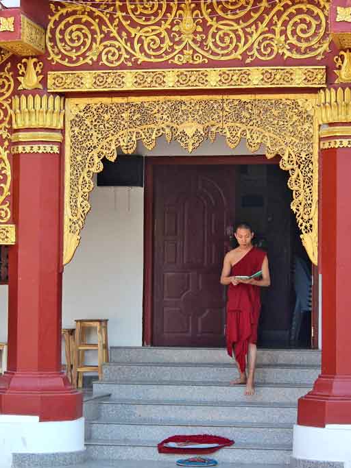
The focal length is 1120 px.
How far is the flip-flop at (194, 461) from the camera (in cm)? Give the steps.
Edge pixels: (175, 461), (218, 461)
Physical size: about 34.5 cm
Apparent size = 218 - 175 = 43 px
Distance = focal length * physical size / apparent size = 1120 * 34.5 / 43 = 898.6 cm
